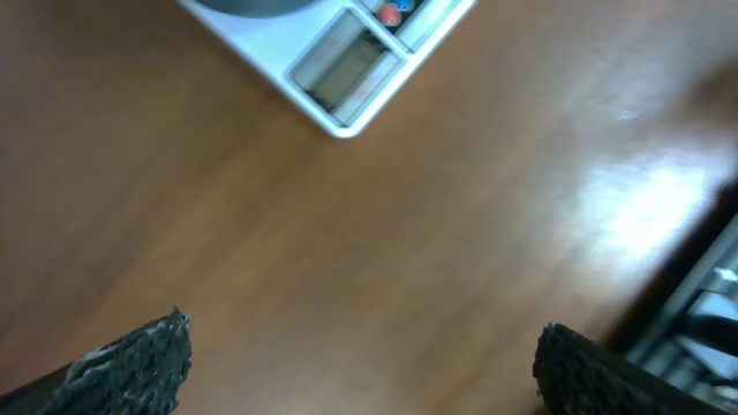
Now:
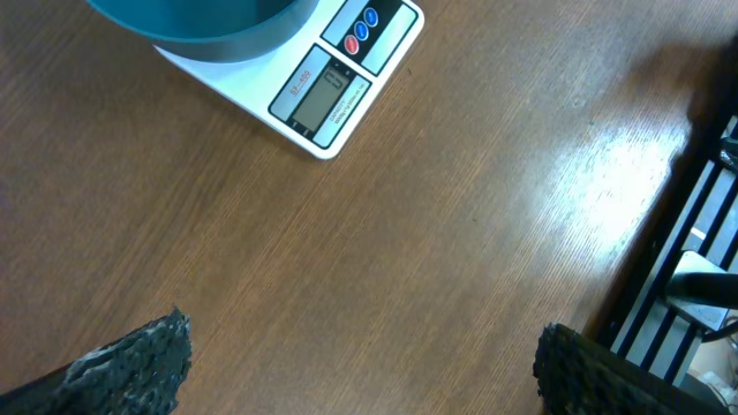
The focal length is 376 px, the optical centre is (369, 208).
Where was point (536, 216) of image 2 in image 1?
[557, 231]
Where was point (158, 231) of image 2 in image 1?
[155, 192]
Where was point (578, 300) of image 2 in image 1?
[587, 322]
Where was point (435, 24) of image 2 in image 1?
[484, 5]
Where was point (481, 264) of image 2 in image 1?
[491, 273]
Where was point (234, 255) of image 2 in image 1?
[233, 228]
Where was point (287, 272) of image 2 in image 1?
[287, 254]
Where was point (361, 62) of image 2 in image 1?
[398, 36]
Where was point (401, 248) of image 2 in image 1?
[411, 245]
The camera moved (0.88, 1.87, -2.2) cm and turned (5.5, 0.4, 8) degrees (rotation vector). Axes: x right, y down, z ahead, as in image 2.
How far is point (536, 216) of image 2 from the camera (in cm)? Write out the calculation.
Same point in image 1: (557, 231)
Lens distortion: small
With the camera's turn undone = (557, 231) rotated by (-5.5, -0.4, -8) degrees = (559, 241)
Shift in y = 241 - 216 = 25 px
Pixels from centre = 241 - 208 = 33 px
Depth = (focal length × move down - pixels from centre × move ahead) / shift = (376 × 1.87 - 33 × (-2.2)) / 25 = (703.12 - (-72.6)) / 25 = 775.72 / 25 = 31.0 cm
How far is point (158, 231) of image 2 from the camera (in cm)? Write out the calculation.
Same point in image 1: (155, 192)
Lens distortion: small
With the camera's turn undone = (155, 192) rotated by (-5.5, -0.4, -8) degrees = (153, 258)
Shift in y = 258 - 231 = 27 px
Pixels from centre = 258 - 208 = 50 px
Depth = (focal length × move down - pixels from centre × move ahead) / shift = (376 × 1.87 - 50 × (-2.2)) / 27 = (703.12 - (-110)) / 27 = 813.12 / 27 = 30.1 cm
